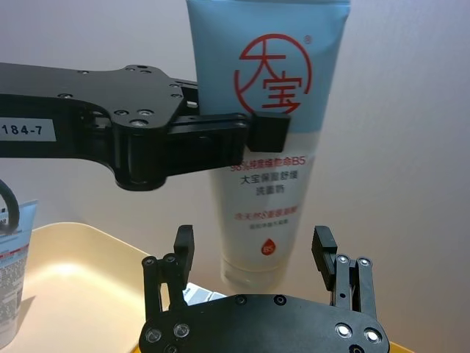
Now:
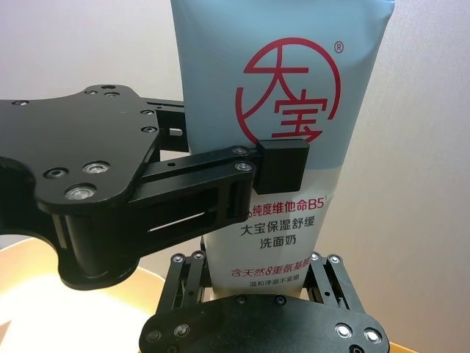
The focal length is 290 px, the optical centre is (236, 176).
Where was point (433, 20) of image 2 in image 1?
[436, 39]
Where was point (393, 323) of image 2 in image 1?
[391, 321]
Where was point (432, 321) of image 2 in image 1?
[428, 320]
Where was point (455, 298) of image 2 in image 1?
[450, 299]
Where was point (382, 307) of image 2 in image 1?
[381, 305]
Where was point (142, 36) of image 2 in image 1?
[171, 42]
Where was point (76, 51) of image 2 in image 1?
[109, 53]
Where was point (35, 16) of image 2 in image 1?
[76, 21]
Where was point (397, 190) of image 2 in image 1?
[398, 193]
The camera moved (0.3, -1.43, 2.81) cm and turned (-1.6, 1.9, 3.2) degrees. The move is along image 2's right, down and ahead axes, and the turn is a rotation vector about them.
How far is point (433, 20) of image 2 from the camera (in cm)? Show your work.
Same point in image 1: (436, 39)
Lens distortion: small
Without the rotation = (436, 39) rotated by (1.6, -1.9, -3.2) degrees = (417, 21)
Disparity in x = 417 - 433 = -16 px
Pixels from centre = 417 - 236 = 181 px
Depth = (focal length × move right - pixels from centre × move ahead) / disparity = (290 × 0.3 - 181 × 2.81) / (-16) = (87 - 508.61) / (-16) = -421.61 / (-16) = 26.4 cm
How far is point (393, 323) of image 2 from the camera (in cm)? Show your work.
Same point in image 1: (391, 321)
Lens distortion: small
Without the rotation = (391, 321) rotated by (1.6, -1.9, -3.2) degrees = (384, 300)
Disparity in y = 300 - 323 = -23 px
Pixels from centre = 300 - 176 = 124 px
Depth = (focal length × move down - pixels from centre × move ahead) / disparity = (290 × (-1.43) - 124 × 2.81) / (-23) = (-414.7 - 348.44) / (-23) = -763.14 / (-23) = 33.2 cm
